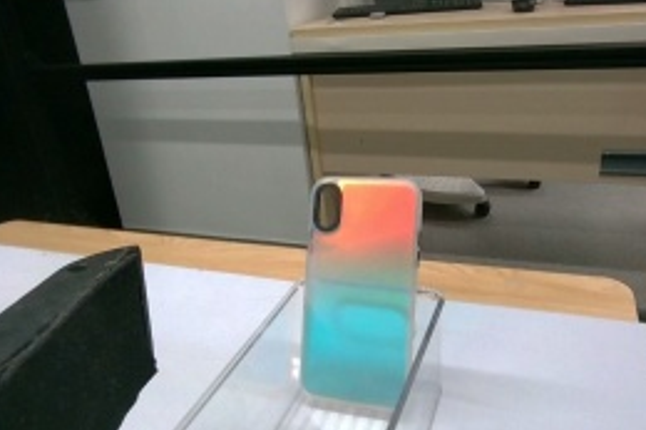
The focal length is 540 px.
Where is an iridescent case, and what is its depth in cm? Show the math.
Position in the image: (363, 294)
Edges: (352, 404), (368, 181)
Size in pixels = sqrt((368 - 352)^2 + (404 - 181)^2) = 224 px
Real size ≈ 14.3 cm
Depth = focal length * real size / size in pixels = 540 * 14.3 / 224 = 34.5 cm
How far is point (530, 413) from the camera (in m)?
0.33
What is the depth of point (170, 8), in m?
1.54
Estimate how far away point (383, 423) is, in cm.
33.6
